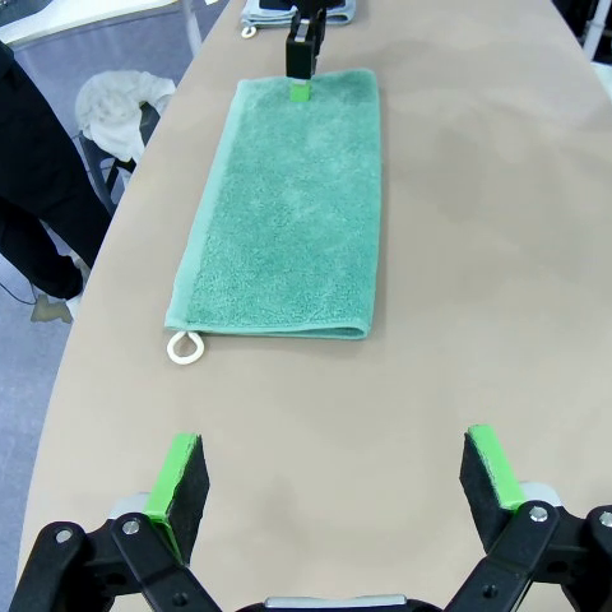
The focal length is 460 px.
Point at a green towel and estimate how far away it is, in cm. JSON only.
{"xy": [279, 260], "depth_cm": 40.3}
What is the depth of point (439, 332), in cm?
36.7
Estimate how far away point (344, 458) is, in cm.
32.4
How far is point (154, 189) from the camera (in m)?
0.458
